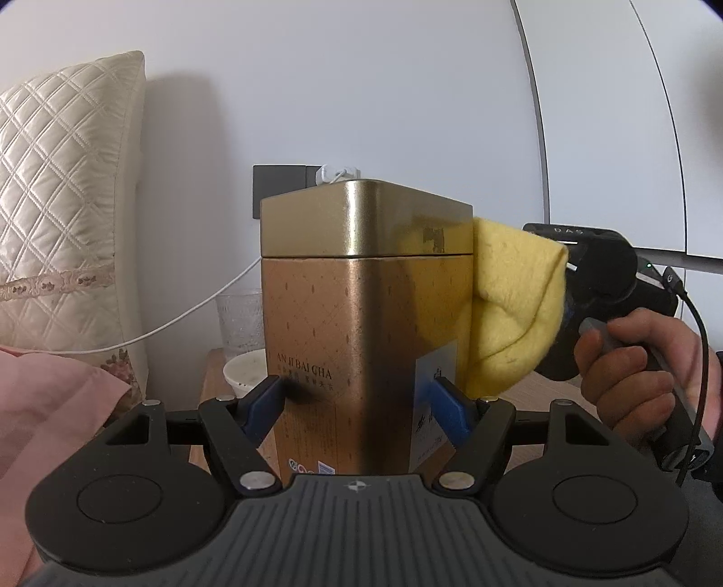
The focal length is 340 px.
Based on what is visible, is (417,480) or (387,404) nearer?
(417,480)

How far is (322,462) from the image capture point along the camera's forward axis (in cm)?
12.4

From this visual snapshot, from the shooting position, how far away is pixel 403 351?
119mm

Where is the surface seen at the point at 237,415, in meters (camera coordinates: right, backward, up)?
(-0.046, -0.101, -0.038)

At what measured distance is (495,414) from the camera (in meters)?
0.091

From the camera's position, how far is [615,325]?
0.506ft

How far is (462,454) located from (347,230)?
0.240 feet

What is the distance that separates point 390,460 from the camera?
0.393 feet

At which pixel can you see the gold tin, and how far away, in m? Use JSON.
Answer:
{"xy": [362, 316], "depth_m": 0.108}

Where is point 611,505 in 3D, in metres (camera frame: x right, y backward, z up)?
(0.045, -0.045, -0.039)

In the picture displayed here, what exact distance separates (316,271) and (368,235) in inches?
0.87

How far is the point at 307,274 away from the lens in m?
0.116

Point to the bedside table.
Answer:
[213, 375]

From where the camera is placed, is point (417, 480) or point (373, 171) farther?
point (373, 171)

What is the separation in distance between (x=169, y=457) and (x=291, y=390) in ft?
0.227

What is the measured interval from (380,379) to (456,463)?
0.049 metres

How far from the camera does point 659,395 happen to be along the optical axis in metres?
0.125

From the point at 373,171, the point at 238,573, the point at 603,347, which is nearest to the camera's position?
the point at 238,573

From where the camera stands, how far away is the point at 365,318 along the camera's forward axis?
10.9cm
